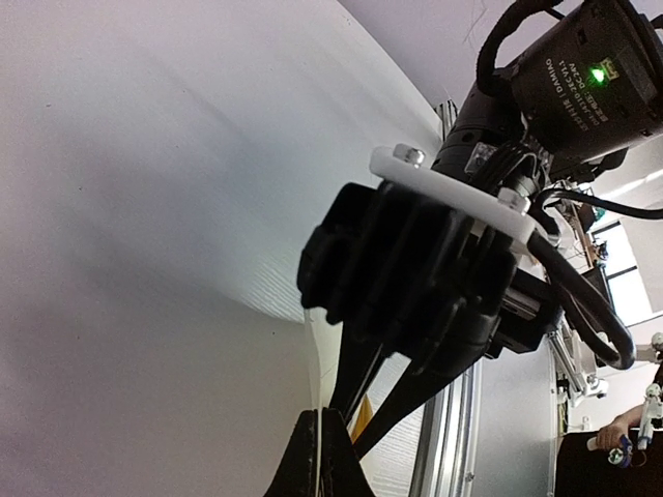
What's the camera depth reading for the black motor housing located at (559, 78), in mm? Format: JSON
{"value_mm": 98}
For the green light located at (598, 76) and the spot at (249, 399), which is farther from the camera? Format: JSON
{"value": "spot at (249, 399)"}
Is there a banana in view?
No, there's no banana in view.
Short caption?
Black robot gripper over a pale surface
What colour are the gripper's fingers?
The gripper's fingers are black.
